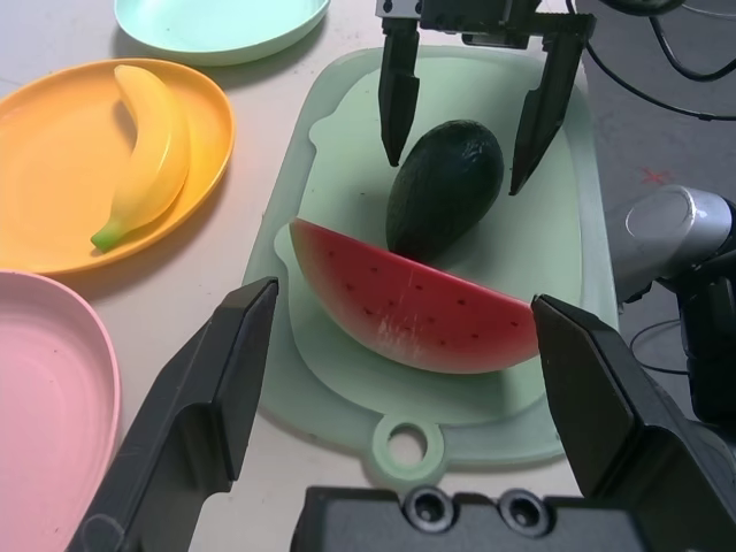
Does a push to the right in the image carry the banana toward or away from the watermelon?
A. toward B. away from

A. toward

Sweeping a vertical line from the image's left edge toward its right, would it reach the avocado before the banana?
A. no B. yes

A. no

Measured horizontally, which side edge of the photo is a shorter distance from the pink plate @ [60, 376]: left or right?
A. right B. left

B. left

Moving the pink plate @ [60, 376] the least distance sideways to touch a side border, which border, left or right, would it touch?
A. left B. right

A. left

